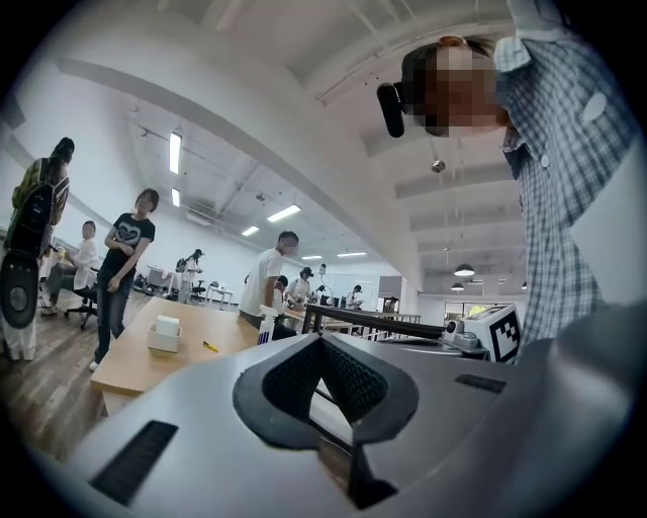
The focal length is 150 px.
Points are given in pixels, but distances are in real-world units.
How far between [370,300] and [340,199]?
4447 millimetres

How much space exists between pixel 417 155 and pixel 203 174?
4.744 metres

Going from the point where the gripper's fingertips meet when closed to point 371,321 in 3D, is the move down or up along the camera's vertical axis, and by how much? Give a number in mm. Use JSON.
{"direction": "down", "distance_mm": 378}

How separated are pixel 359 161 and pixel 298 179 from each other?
1.302m

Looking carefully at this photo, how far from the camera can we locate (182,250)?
159.15 inches

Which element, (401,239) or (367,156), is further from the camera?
(401,239)

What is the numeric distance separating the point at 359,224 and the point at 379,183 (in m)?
1.253

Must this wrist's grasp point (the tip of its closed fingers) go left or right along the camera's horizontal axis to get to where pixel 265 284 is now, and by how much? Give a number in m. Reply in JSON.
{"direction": "left", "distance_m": 0.506}

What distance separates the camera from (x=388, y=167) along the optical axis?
2626mm

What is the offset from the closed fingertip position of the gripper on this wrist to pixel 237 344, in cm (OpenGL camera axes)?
(-44.6, -39.3, -56.8)

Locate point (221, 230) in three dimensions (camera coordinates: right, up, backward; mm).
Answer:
(-3661, 1072, -5024)

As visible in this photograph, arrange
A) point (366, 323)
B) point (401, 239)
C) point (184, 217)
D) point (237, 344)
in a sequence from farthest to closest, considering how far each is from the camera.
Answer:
point (184, 217)
point (401, 239)
point (366, 323)
point (237, 344)

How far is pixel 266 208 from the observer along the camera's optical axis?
463.9 cm

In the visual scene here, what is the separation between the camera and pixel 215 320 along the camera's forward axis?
95.6 centimetres

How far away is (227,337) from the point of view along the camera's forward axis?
0.729m

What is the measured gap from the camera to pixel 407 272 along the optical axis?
4.041 m

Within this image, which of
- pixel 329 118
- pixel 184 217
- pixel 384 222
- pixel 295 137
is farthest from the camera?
pixel 184 217

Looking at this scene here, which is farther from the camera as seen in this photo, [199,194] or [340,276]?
[340,276]

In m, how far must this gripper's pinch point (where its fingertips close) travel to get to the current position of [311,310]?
1.361

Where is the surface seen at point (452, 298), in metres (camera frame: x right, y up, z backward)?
(5.423, -1.648, -5.063)

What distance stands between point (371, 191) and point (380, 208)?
0.404 metres

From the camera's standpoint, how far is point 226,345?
62.4cm

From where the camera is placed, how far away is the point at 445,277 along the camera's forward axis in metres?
5.410

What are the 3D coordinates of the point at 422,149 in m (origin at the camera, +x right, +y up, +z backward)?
(1.760, 1.920, -2.033)

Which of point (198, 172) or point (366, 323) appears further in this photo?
point (198, 172)

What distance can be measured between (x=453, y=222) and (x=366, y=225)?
11.108 ft

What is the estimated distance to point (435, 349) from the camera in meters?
0.139
